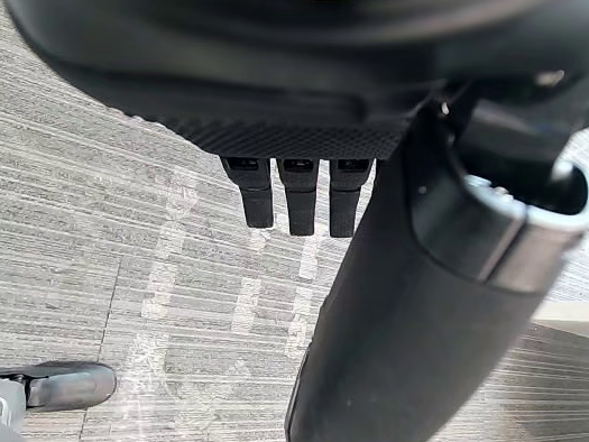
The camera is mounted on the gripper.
how about pixel (55, 118), is it farther than 1 m from the camera
(Y/N)
Answer: N.
In terms of distance to the camera, which is greater: pixel (206, 129) or pixel (145, 134)? Reply in plain English.
Answer: That would be pixel (145, 134).
Say how far pixel (522, 1) is from pixel (206, 129). Reply in plain English.
Answer: Approximately 0.058 m.
Distance between pixel (193, 245) and pixel (55, 118) please
Reply in plain English.
Answer: Close to 0.282 m.
